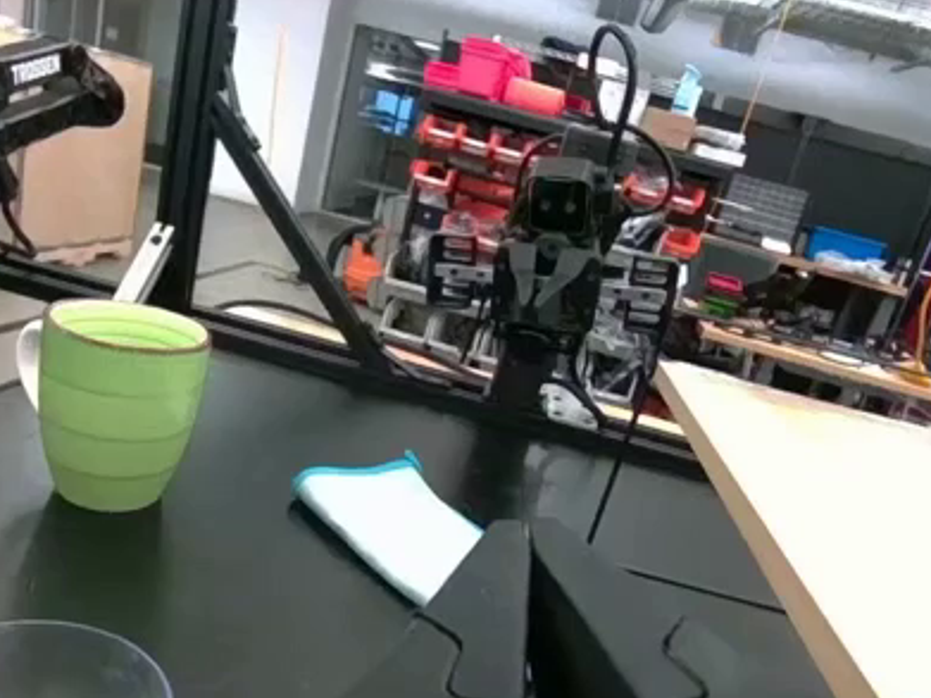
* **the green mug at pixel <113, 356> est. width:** 8.9 centimetres
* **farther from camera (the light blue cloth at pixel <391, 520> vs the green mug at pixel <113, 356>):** the light blue cloth
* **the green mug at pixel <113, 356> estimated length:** 12.5 centimetres
